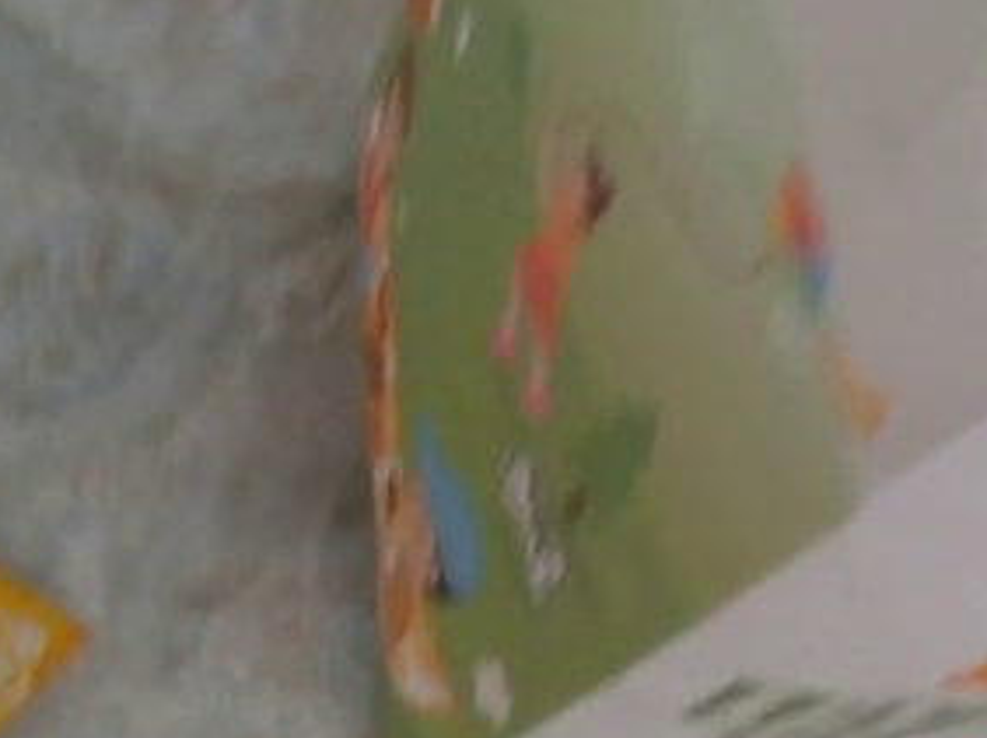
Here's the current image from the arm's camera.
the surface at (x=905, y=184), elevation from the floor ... 9.1 in
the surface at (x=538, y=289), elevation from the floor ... 5.8 in
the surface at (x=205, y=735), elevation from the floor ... 0.0 in
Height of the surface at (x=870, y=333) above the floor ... 8.6 in
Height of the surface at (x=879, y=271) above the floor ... 8.8 in
